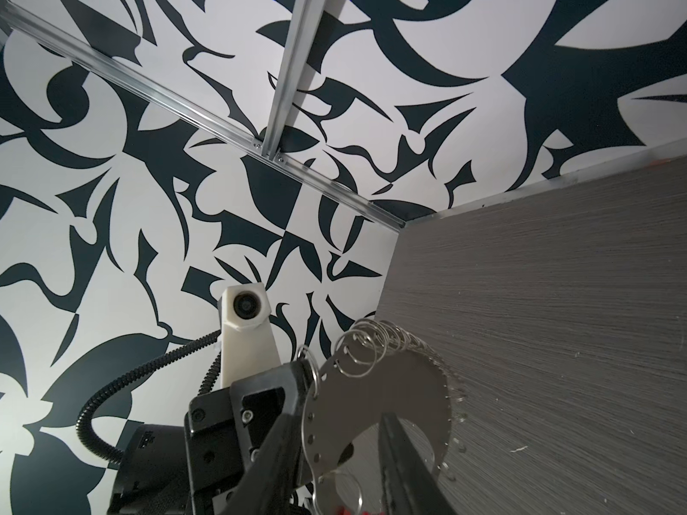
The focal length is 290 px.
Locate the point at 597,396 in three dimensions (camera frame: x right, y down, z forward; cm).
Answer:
(25.9, 13.3, 29.9)

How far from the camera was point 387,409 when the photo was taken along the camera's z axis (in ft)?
0.401

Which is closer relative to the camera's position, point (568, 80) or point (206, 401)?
point (206, 401)

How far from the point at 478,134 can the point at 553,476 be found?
0.417m

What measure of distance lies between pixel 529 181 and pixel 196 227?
2.268ft

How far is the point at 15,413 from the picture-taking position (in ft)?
1.767

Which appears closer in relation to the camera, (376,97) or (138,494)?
(138,494)

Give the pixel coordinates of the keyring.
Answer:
(357, 376)

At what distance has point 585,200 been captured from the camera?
1.266 feet

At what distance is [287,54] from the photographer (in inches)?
15.44

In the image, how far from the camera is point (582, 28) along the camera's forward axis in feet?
0.928

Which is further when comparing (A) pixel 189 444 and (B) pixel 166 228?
(B) pixel 166 228

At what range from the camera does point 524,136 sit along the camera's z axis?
41.9 centimetres

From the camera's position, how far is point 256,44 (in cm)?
43.6

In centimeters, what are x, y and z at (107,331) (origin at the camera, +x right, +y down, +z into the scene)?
(-50.6, 14.8, 60.1)

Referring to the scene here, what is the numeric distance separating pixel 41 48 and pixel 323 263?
29.22 inches

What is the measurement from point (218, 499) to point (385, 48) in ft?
1.489

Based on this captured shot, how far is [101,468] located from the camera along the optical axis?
58.4cm
